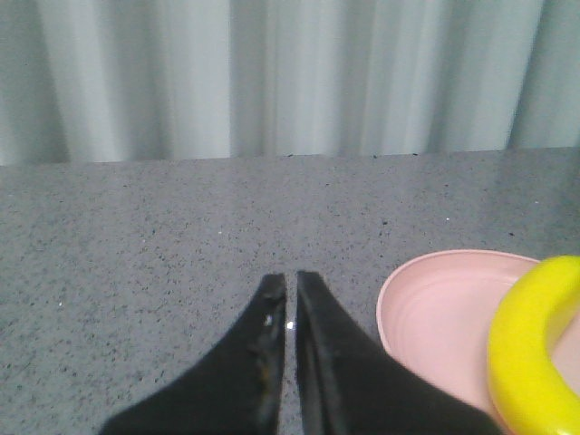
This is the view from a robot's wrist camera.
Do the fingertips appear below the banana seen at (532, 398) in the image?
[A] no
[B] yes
A
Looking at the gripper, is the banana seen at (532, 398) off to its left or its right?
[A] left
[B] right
B
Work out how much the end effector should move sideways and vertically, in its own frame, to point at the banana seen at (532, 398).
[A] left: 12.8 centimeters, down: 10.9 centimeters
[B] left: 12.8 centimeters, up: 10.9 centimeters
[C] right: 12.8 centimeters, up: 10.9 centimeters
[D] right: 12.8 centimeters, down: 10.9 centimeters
D
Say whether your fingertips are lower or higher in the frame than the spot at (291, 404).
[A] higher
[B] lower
A
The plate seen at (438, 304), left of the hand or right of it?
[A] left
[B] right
B
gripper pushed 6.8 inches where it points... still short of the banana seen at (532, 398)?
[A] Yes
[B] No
B
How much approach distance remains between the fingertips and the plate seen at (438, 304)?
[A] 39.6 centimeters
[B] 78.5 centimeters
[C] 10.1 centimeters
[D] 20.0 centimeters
D
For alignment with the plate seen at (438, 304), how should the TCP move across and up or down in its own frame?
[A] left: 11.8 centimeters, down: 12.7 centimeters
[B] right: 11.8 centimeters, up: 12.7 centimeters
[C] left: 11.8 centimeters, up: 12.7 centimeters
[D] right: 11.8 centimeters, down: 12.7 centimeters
D
